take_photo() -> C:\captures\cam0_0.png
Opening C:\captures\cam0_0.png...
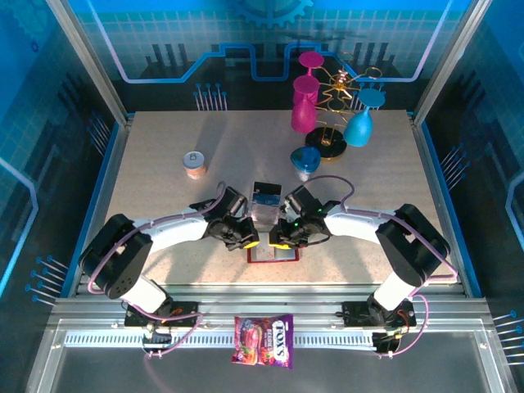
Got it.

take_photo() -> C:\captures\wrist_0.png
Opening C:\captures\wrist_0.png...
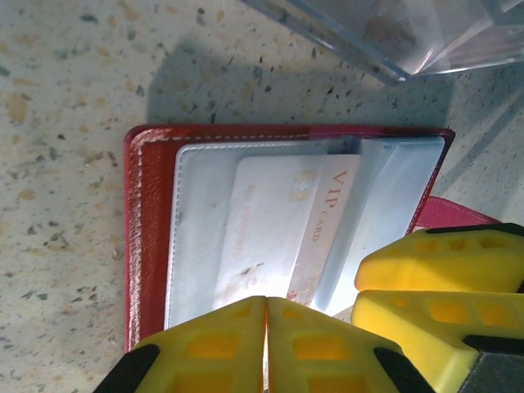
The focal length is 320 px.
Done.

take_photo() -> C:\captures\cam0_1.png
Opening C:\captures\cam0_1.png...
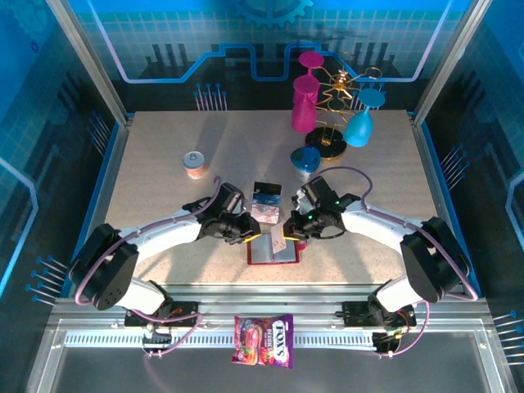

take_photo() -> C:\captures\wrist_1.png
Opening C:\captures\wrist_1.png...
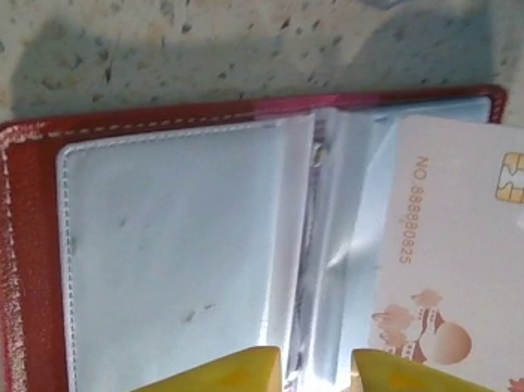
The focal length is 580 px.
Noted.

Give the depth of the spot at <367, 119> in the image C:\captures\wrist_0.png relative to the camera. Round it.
roughly 5 inches
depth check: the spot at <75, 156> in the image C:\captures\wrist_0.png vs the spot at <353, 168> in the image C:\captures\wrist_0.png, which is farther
the spot at <353, 168> in the image C:\captures\wrist_0.png
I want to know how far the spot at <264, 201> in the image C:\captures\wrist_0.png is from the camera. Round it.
roughly 4 inches
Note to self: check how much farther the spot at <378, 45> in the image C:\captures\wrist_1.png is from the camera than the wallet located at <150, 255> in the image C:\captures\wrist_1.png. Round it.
roughly 1 inch
